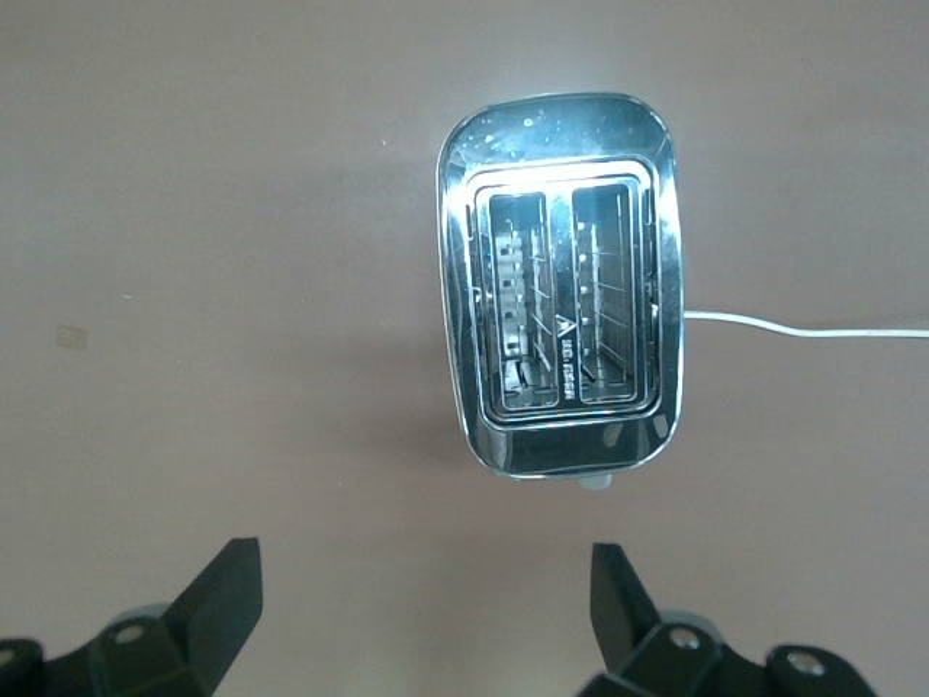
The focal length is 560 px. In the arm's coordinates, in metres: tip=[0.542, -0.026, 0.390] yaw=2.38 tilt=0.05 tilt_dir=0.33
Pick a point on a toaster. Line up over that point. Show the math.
Toaster: at (561, 343)
Spot straight below the gripper: (456, 388)
Gap right in the image ≈ 0.070 m
Gap up in the image ≈ 0.029 m
Image right, in the arm's axes = (cos(yaw), sin(yaw)) = (cos(2.38), sin(2.38)) = (-0.724, 0.690)
Image up, in the arm's axes = (-sin(yaw), cos(yaw)) = (-0.690, -0.724)
Move = gap right × image right + gap up × image up = 0.070 × (-0.724, 0.690) + 0.029 × (-0.690, -0.724) = (-0.071, 0.027) m
Target = tip + move = (0.542, -0.026) + (-0.071, 0.027) = (0.471, 0.001) m
Distance to move = √((-0.071)² + 0.027²) = 0.076 m
Already lined up (within 0.02 m)? 0.076 ≥ 0.02, so no
